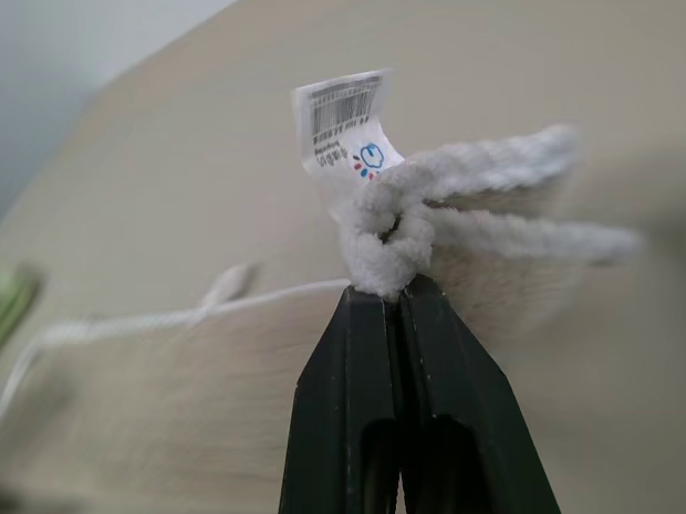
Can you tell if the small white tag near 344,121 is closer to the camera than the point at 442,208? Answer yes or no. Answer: no
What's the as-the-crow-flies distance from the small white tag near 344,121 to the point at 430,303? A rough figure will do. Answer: approximately 0.07 m
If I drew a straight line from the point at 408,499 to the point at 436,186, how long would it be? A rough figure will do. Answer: approximately 0.06 m
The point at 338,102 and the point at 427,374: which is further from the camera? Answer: the point at 338,102
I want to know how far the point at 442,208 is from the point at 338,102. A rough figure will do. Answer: approximately 0.04 m
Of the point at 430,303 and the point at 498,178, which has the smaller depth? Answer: the point at 430,303
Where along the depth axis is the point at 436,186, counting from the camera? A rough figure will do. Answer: approximately 0.09 m
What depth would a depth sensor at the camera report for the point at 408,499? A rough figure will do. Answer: approximately 0.07 m
